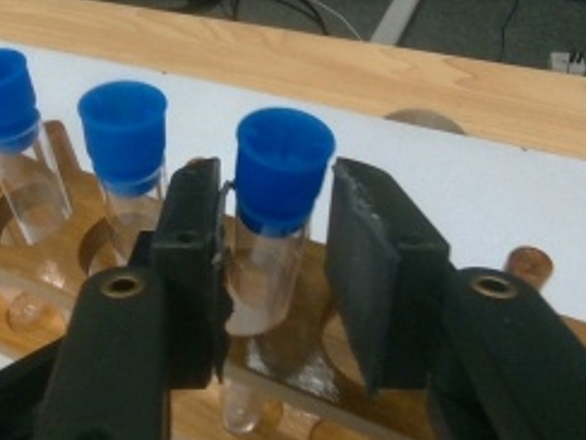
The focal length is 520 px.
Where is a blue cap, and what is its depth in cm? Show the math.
Position in the image: (286, 143)
Endpoints: (280, 235), (288, 108)
Apparent span = √((288 - 280)² + (235 - 108)²) = 127 px
Real span ≈ 1.9 cm
Depth = focal length × real span / apparent span = 520 × 1.9 / 127 = 7.8 cm
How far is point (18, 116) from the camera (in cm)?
11.4
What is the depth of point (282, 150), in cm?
7.7
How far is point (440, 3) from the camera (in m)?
1.53
